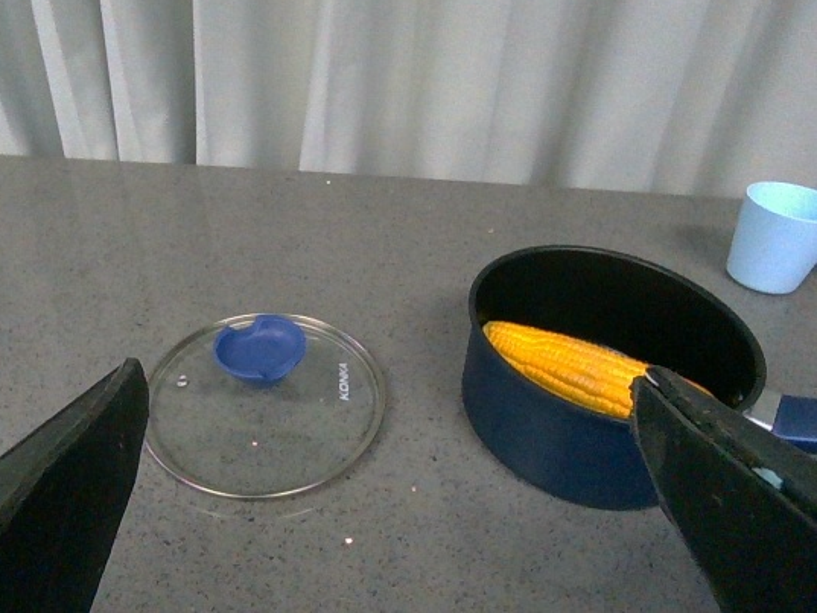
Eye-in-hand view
[request] The lid at pixel x=236, y=437 — how far ahead of the fingertips along the approach axis? A rough figure will do. Reply in plain English.
[reply] The along-axis distance from the fingertips to the lid at pixel x=236, y=437 works out to 20cm.
[request] distance left right from fingers to the lid at pixel x=236, y=437? A rough figure will do. Reply in plain English.
[reply] The left-right offset of the lid at pixel x=236, y=437 with respect to the end effector is 7cm to the left.
[request] To line the tool tip up with the lid at pixel x=236, y=437, do you move up or down in the image? Reply in plain English.
[reply] From the wrist cam's viewpoint, getting the tool on the lid at pixel x=236, y=437 means going down.
